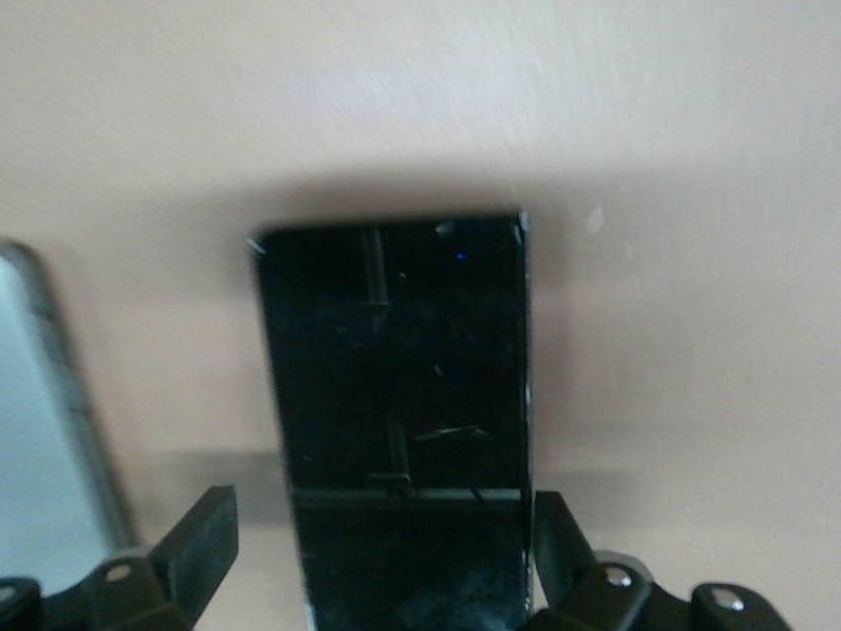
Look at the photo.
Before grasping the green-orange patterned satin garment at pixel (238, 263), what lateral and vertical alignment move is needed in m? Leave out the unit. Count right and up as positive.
no green-orange patterned satin garment in this image
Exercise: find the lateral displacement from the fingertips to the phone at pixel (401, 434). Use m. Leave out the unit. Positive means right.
0.005
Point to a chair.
no chair visible
